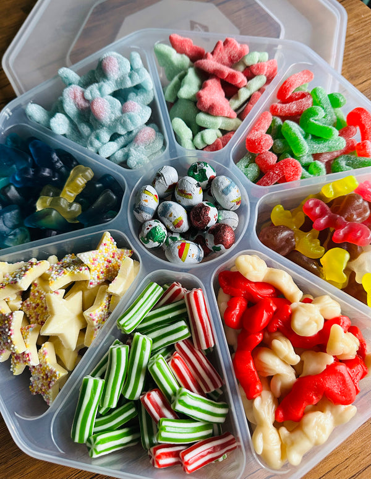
Out of the yellow gummy bear at (300, 236) and the cream colored gummy candy at (266, 430), which is closer in?
cream colored gummy candy

What's farther from the viewpoint: the point at (123, 181) or the green and white striped candy at (86, 408)?
point at (123, 181)

Can you tell me whether the red gummy shape at (315, 391) or the point at (315, 112) is closer to the camera?
red gummy shape at (315, 391)

